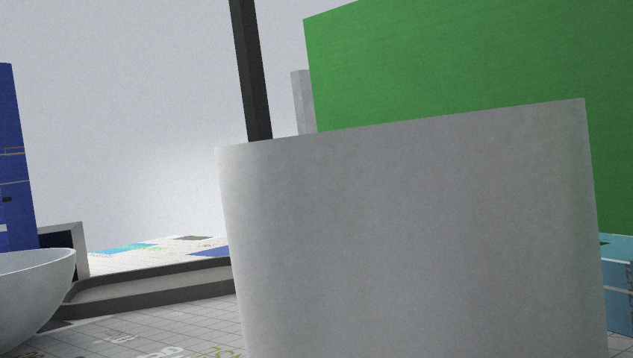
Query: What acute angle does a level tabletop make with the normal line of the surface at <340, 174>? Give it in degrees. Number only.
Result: 0
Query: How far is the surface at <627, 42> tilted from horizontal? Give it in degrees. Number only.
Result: 90
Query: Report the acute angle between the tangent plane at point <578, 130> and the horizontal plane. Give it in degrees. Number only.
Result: 90
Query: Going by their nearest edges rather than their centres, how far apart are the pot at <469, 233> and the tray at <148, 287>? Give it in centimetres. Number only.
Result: 20
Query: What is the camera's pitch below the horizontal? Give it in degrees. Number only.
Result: 3
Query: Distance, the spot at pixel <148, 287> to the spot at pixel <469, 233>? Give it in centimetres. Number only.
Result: 43
